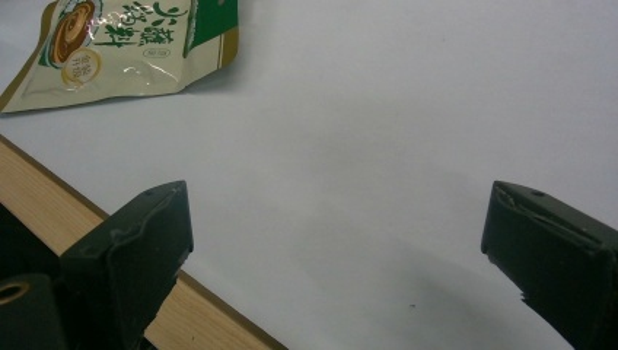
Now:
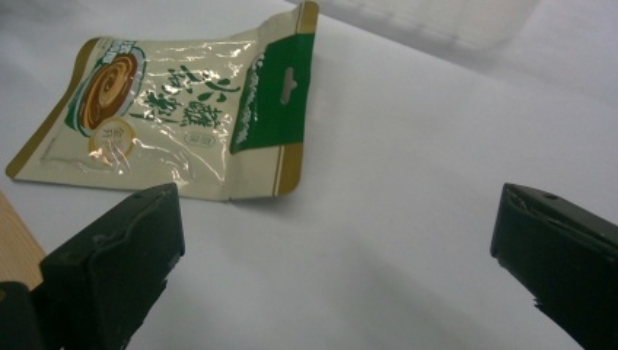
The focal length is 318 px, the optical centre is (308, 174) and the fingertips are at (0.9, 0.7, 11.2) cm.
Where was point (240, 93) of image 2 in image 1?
[187, 14]
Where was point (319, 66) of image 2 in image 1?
out of view
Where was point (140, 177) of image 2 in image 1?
[110, 89]
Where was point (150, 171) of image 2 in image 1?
[117, 83]
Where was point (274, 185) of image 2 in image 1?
[218, 61]
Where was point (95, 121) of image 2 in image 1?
[64, 55]
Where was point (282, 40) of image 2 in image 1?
out of view
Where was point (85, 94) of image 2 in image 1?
[53, 38]
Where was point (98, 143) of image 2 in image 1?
[69, 71]
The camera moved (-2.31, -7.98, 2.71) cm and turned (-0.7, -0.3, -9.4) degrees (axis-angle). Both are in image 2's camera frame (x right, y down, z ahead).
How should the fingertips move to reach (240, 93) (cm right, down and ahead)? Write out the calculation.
Match in image 1: (187, 14)
Lens distortion: small
Corrected for the turn = (187, 14) rotated by (0.7, 0.3, 9.4) degrees = (216, -8)
Shift in y = -8 - 93 = -101 px
Pixels from centre = -8 - 174 = -182 px
Depth = (focal length * move down - pixels from centre * move ahead) / shift = (318 * (-7.98) - (-182) * 2.71) / (-101) = (-2537.64 - (-493.22)) / (-101) = -2044.42 / (-101) = 20.2 cm
Right of the camera = (x - centre x) * depth / focal length = (240 - 308) * 20.2 / 318 = -4.3 cm
Down from the camera = (y - centre y) * depth / focal length = (93 - 174) * 20.2 / 318 = -5.1 cm
Offset = (right, down, depth) - fingertips = (-4.3, -5.1, 20.2) - (0.9, 0.7, 11.2) = (-5.2, -5.8, 9.0) cm
If I closed now, would that point be between the fingertips? no
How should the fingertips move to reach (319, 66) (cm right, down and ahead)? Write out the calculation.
Match in image 1: out of view, so can't triangulate
Depth by eye ~ 21.6 cm
Right of the camera = (x - centre x) * depth / focal length = (319 - 308) * 21.6 / 318 = 0.7 cm
Down from the camera = (y - centre y) * depth / focal length = (66 - 174) * 21.6 / 318 = -7.3 cm
Offset = (right, down, depth) - fingertips = (0.7, -7.3, 21.6) - (0.9, 0.7, 11.2) = (-0.2, -8.0, 10.4) cm
If I closed now, would that point be between the fingertips? no
